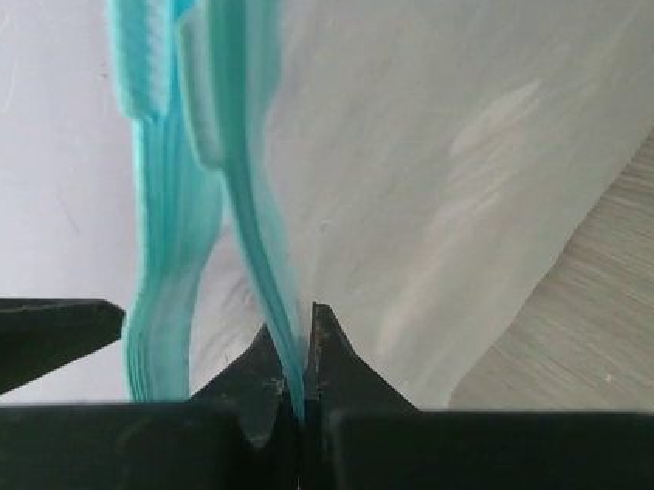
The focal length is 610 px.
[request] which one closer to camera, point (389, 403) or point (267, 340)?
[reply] Point (389, 403)
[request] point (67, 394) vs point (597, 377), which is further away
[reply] Point (67, 394)
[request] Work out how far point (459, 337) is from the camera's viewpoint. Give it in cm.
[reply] Approximately 39.2 cm
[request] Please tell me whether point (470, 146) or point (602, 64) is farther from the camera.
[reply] Point (470, 146)
